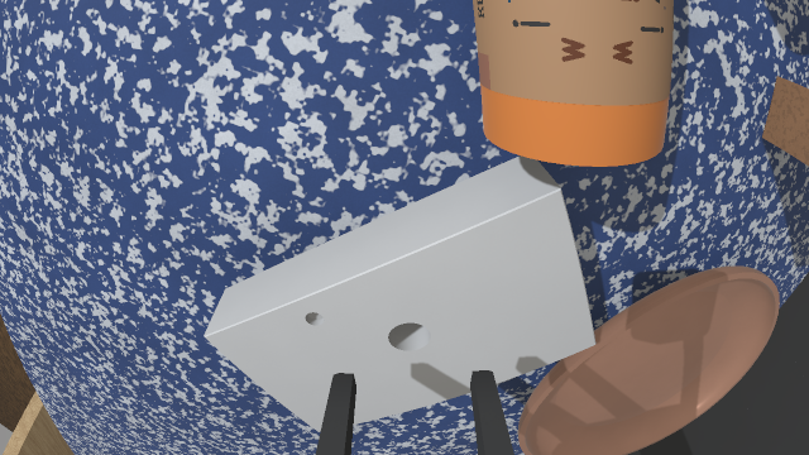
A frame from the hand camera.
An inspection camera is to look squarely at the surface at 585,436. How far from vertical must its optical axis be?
22°
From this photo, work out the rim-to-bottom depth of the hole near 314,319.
0.003 m
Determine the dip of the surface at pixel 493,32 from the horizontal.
70°
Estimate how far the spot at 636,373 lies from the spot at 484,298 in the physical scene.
0.172 m
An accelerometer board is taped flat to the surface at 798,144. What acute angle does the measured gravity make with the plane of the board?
0°
